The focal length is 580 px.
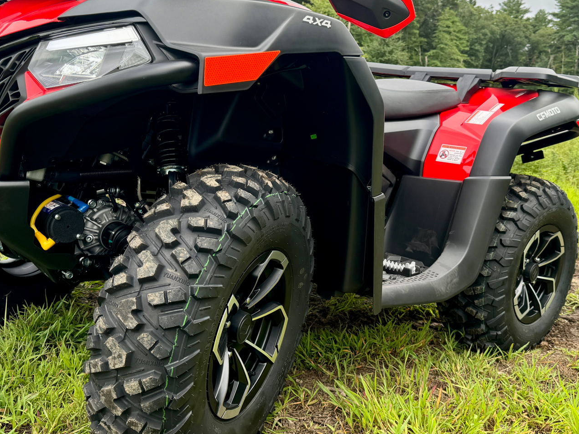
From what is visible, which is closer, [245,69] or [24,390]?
[245,69]

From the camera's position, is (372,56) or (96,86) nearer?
(96,86)

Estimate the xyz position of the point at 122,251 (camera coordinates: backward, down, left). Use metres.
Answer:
(-1.58, 0.09, 0.45)

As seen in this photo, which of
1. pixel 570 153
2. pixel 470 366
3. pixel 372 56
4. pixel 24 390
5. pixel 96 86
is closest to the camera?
pixel 96 86

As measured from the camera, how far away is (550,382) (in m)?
2.19

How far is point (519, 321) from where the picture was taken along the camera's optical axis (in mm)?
2470

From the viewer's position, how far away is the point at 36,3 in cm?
145

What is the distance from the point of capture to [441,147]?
2.35 meters

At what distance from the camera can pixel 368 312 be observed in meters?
2.76

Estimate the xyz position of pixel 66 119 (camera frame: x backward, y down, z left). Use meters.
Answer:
(-1.35, -0.23, 0.52)

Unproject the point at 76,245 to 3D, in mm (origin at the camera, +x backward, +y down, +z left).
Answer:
(-1602, 75, 576)

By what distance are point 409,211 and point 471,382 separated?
2.31ft

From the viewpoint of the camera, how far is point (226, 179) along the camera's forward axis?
147cm

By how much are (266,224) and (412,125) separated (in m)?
1.17

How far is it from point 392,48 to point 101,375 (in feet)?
92.2

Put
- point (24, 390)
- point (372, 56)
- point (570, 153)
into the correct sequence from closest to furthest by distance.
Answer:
point (24, 390), point (570, 153), point (372, 56)

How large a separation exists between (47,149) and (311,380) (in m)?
1.22

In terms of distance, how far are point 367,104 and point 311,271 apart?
1.68 feet

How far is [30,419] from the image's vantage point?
1.65m

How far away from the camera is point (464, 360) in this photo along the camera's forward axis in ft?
7.47

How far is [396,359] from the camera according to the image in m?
2.24

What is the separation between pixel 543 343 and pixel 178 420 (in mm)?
1953
